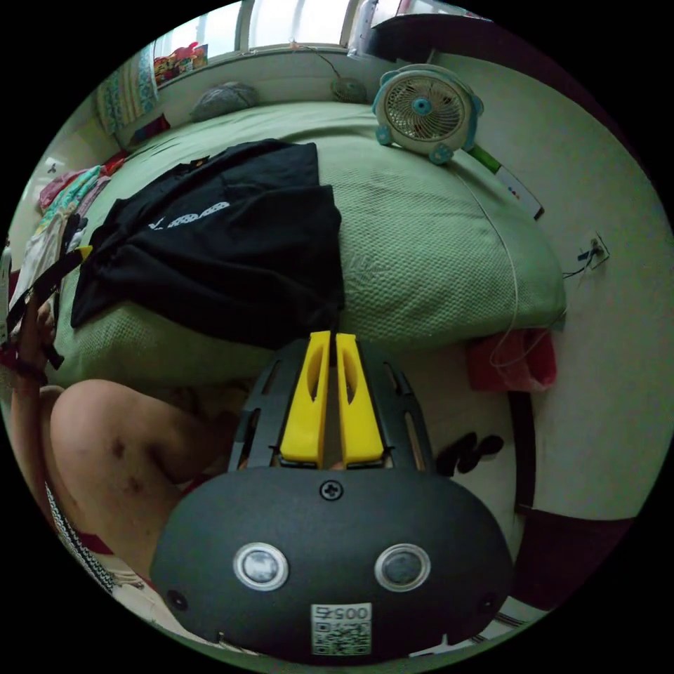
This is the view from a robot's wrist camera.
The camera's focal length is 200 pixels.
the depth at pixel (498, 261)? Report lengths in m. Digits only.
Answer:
0.266
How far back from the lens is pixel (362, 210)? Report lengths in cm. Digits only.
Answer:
25.8
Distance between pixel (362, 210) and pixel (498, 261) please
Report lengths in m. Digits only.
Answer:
0.258
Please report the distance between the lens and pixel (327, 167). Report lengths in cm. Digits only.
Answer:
28.0
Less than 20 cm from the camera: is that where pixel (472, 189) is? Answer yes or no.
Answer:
no
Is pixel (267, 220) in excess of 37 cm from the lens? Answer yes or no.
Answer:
no
